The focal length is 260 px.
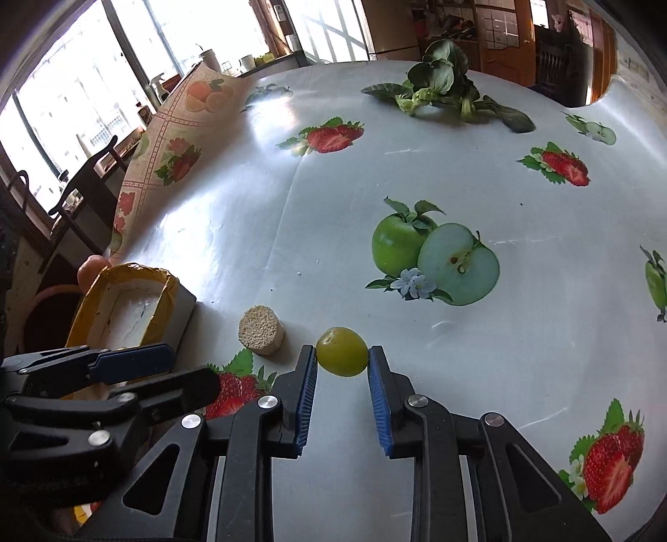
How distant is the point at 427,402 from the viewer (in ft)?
0.251

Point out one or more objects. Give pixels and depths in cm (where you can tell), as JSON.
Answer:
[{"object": "peach", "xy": [92, 267]}, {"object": "green grape", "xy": [342, 350], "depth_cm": 11.9}]

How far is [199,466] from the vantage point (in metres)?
0.051

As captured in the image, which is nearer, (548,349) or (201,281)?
(548,349)

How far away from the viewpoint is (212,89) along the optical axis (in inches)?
12.29

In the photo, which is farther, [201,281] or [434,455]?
[201,281]

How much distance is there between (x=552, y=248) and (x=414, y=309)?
0.391 ft

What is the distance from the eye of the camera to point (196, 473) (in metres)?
0.047

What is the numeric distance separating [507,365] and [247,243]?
21.9cm

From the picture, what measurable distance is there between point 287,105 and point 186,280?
27.3 centimetres

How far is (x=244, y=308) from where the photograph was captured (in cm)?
18.8

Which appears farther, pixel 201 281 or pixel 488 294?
pixel 201 281

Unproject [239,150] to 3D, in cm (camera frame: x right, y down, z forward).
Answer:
(-13.0, -17.6, 28.0)

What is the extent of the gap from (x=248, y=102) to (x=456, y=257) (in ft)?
1.329

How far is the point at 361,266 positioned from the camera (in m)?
0.176

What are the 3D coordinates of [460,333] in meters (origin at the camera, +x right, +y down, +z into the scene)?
(0.070, 0.027, 0.137)

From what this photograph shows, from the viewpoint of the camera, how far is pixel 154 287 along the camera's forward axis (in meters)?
0.218

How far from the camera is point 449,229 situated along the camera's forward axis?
0.552ft
